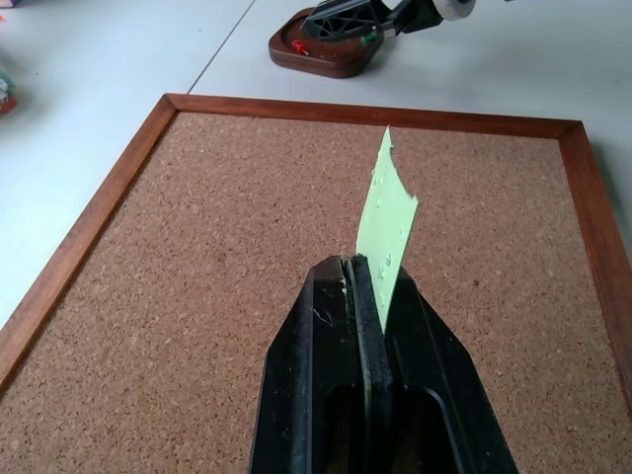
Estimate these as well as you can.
Q1. Along the viewing direction, how far away is the spot at pixel (332,59), in metres?
A1. about 0.313 m

Q2. distance camera the spot at pixel (201,278)
Report lengths in metres.
A2. about 0.198 m

Q3. What's the camera depth reading for the spot at pixel (601,327), in metres?
A3. about 0.171 m

Q4. Please report the distance between the lens and the spot at pixel (79,335). Report lengths in metres.
A4. about 0.183 m

Q5. i need the depth for the spot at pixel (389,343)
Report lengths in metres.
A5. about 0.064 m

